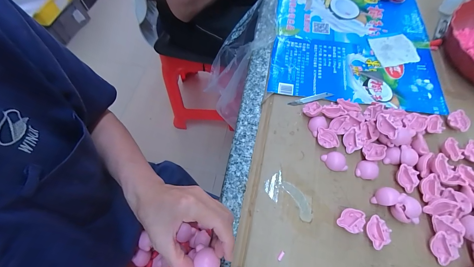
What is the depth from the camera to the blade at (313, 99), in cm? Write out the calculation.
Edges: (288, 104), (332, 93)
Actual span parallel to the image plane ≈ 7.7 cm
Apparent span = sqrt((332 - 288)^2 + (104 - 93)^2) = 45 px
Focal length ≈ 220 px
Depth = focal length * actual span / apparent span = 220 * 7.7 / 45 = 37.6 cm
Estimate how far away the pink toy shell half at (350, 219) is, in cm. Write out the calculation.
Edges: (336, 221), (365, 221)
Actual span parallel to the image plane ≈ 3.8 cm
Apparent span = 365 - 336 = 29 px
Depth = focal length * actual span / apparent span = 220 * 3.8 / 29 = 28.8 cm
